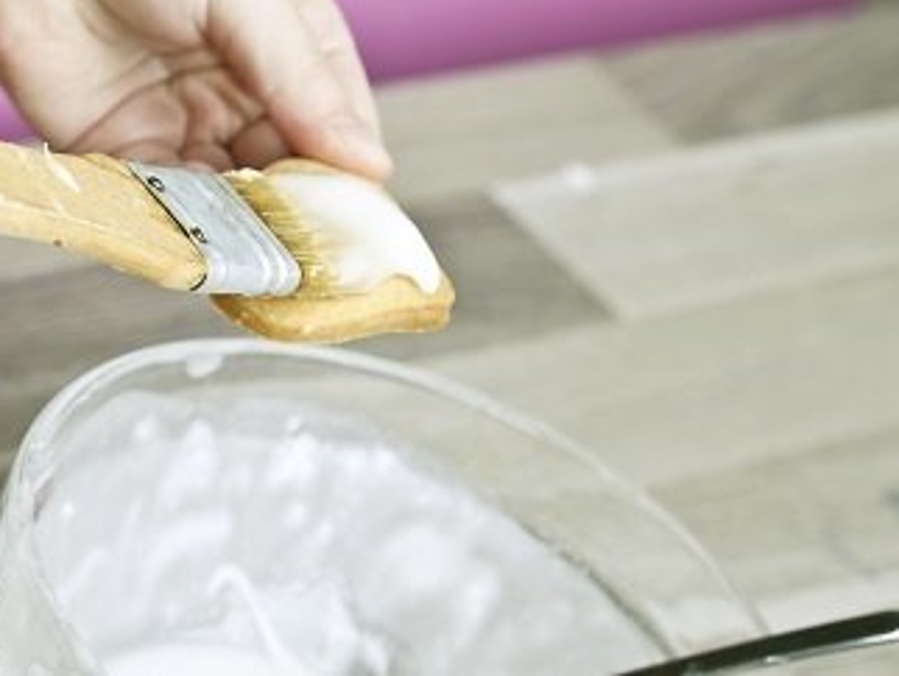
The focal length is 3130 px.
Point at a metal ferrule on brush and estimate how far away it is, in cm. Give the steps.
Position in the image: (221, 233)
Endpoints: (129, 163), (288, 294)
Apparent span = sqrt((288 - 129)^2 + (294 - 163)^2) = 206 px
True span: about 4.3 cm
Depth = focal length * true span / apparent span = 3130 * 4.3 / 206 = 65.3 cm
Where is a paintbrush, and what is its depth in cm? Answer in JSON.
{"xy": [207, 236], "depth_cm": 64.3}
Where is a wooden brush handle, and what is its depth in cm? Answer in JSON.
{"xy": [57, 205], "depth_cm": 60.8}
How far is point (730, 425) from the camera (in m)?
0.794
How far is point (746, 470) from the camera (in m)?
0.780
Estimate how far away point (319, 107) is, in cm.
72.5
